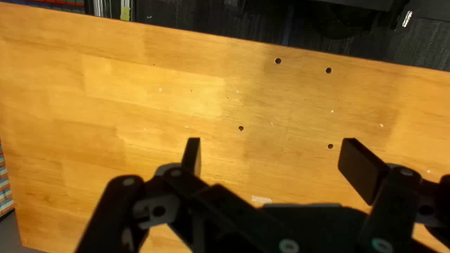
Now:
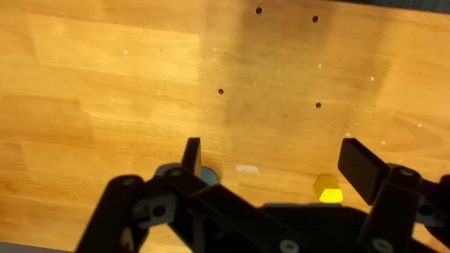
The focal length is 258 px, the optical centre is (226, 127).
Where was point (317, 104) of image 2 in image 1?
[330, 145]
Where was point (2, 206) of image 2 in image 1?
[38, 216]
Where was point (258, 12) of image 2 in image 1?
[277, 62]
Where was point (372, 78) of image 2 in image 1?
[381, 125]
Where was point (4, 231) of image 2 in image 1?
[36, 239]
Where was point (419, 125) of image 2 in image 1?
[428, 171]
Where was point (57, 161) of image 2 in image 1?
[91, 179]
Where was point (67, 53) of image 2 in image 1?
[111, 88]
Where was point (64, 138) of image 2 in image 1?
[100, 160]
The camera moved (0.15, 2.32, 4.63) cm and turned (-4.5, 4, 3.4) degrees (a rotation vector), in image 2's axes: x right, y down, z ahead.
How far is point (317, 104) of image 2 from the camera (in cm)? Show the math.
Same point in image 1: (330, 145)
Lens distortion: small
With the camera's turn undone = (330, 145) rotated by (4.5, -4, -3.4) degrees = (310, 119)
Shift in y = 119 − 104 = 15 px
Pixels from centre = 119 − 127 = -8 px
Depth = (focal length × move down − pixels from centre × move ahead) ÷ shift = (258 × 2.32 − (-8) × 4.63) ÷ 15 = (598.56 − (-37.04)) ÷ 15 = 635.6 ÷ 15 = 42.4 cm
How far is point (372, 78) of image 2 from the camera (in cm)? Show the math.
Same point in image 1: (381, 125)
Lens distortion: small
With the camera's turn undone = (381, 125) rotated by (4.5, -4, -3.4) degrees = (357, 97)
Shift in y = 97 − 78 = 19 px
Pixels from centre = 97 − 127 = -30 px
Depth = (focal length × move down − pixels from centre × move ahead) ÷ shift = (258 × 2.32 − (-30) × 4.63) ÷ 19 = (598.56 − (-138.9)) ÷ 19 = 737.46 ÷ 19 = 38.8 cm
